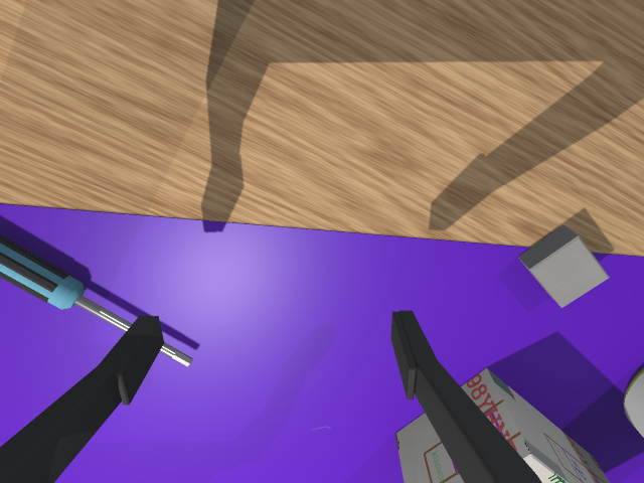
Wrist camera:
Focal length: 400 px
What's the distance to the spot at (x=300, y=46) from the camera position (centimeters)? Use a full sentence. The distance from the camera to the spot at (x=300, y=46) is 16.3 cm.
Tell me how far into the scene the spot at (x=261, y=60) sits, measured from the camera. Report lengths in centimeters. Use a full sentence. The range from the camera to the spot at (x=261, y=60) is 16.5 cm.
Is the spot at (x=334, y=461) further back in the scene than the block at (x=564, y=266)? yes
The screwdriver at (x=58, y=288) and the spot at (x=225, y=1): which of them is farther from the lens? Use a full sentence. Of the screwdriver at (x=58, y=288) and the spot at (x=225, y=1), the one farther from the camera is the screwdriver at (x=58, y=288).
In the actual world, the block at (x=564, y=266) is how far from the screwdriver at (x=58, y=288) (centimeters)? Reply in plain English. Straight-line distance, the block at (x=564, y=266) to the screwdriver at (x=58, y=288): 24.1 cm.
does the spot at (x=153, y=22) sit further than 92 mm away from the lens yes
